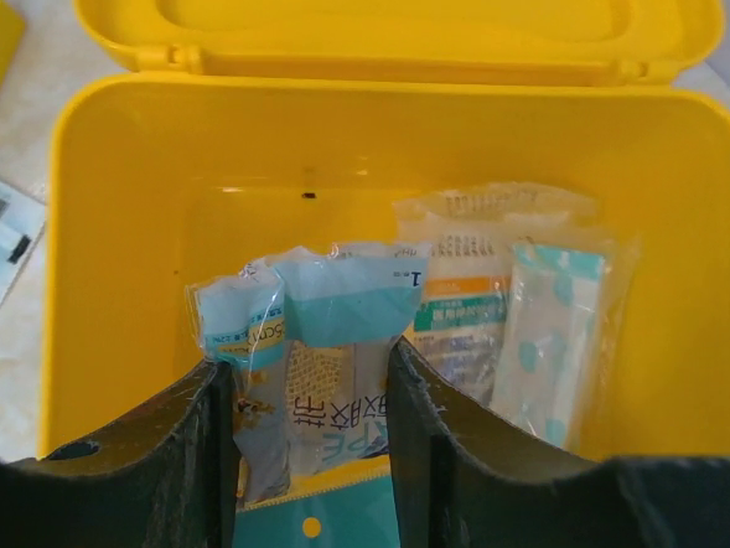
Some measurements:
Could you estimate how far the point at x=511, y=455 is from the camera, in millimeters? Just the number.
72

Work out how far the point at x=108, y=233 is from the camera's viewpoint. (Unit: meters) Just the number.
0.182

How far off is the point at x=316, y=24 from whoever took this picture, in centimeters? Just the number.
18.2

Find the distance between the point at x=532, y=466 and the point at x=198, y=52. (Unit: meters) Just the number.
0.142

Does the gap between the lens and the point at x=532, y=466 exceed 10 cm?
nope

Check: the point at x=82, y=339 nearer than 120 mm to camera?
nope

